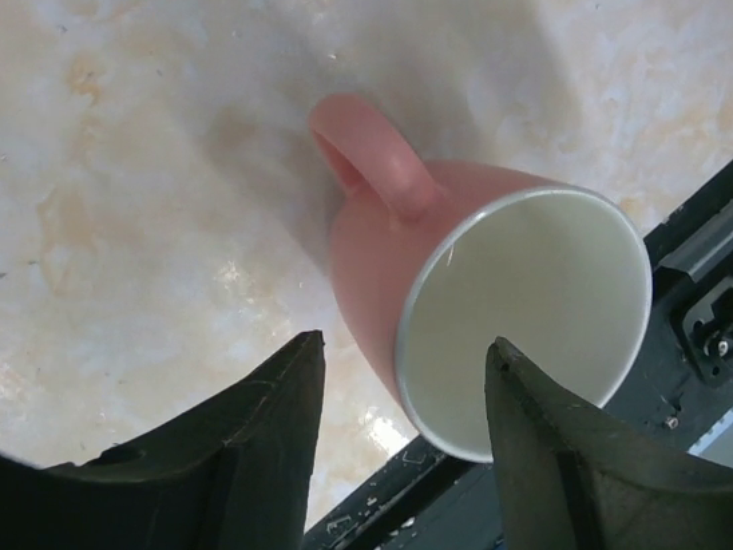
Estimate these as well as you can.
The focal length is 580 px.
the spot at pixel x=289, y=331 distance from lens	245 millimetres
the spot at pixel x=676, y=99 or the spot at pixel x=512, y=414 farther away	The spot at pixel x=676, y=99
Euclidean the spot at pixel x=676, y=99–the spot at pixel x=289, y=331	218 millimetres
